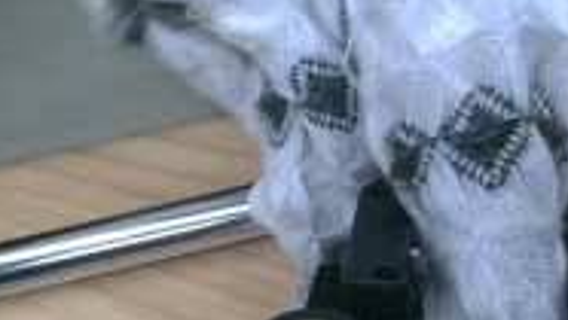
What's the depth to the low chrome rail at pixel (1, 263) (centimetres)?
roughly 12.8cm

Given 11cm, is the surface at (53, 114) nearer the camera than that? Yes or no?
no

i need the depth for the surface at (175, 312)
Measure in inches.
roughly 4.8in

